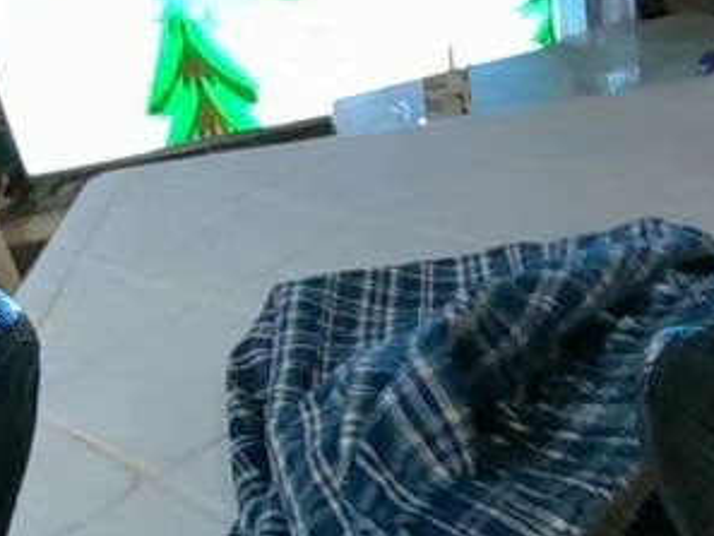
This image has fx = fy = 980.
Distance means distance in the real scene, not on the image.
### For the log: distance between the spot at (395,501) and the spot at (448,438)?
0.8 in

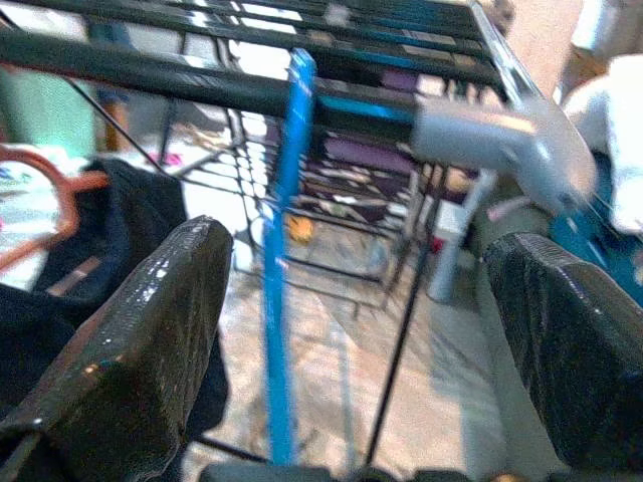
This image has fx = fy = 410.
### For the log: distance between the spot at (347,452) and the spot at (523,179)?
33.4 in

